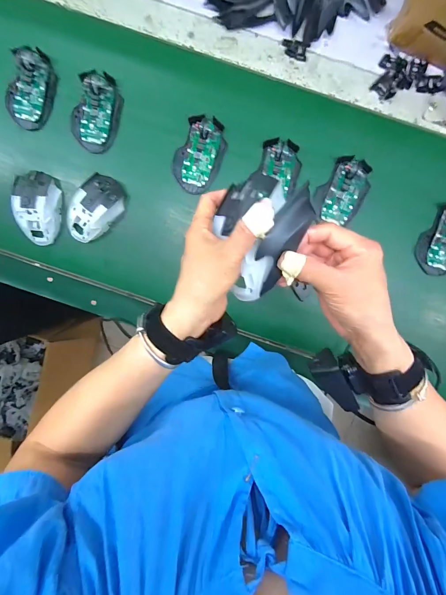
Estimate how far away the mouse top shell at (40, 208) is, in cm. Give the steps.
Endpoints: (37, 171), (37, 245)
Actual size ≈ 12.5 cm
Size in pixels = 245 - 171 = 74 px
Focal length ≈ 300 px
Distance = focal length × actual size / size in pixels = 300 × 12.5 / 74 = 50.7 cm
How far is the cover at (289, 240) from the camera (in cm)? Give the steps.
Endpoints: (307, 182), (260, 296)
Actual size ≈ 10.8 cm
Size in pixels = √((307 - 260)² + (296 - 182)²) = 123 px
Distance = focal length × actual size / size in pixels = 300 × 10.8 / 123 = 26.3 cm
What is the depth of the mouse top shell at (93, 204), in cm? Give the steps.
Endpoints: (69, 234), (120, 183)
Actual size ≈ 11.8 cm
Size in pixels = √((120 - 69)² + (234 - 183)²) = 72 px
Distance = focal length × actual size / size in pixels = 300 × 11.8 / 72 = 49.2 cm
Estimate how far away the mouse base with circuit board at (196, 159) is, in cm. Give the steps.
Endpoints: (215, 117), (185, 191)
Actual size ≈ 12.9 cm
Size in pixels = √((215 - 185)² + (191 - 117)²) = 80 px
Distance = focal length × actual size / size in pixels = 300 × 12.9 / 80 = 48.4 cm
